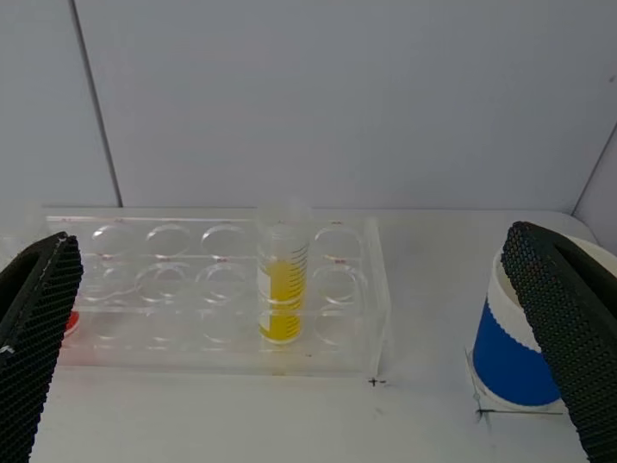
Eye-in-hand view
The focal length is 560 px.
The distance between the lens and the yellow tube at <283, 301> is thirteen inches.
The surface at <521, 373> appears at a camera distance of thirteen inches.
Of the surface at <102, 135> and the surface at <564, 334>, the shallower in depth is the surface at <564, 334>.
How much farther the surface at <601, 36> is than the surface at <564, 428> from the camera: two inches.
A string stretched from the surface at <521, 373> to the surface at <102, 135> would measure fourteen inches.
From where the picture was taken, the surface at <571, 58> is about seventeen inches away.
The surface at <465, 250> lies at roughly eighteen inches from the camera.
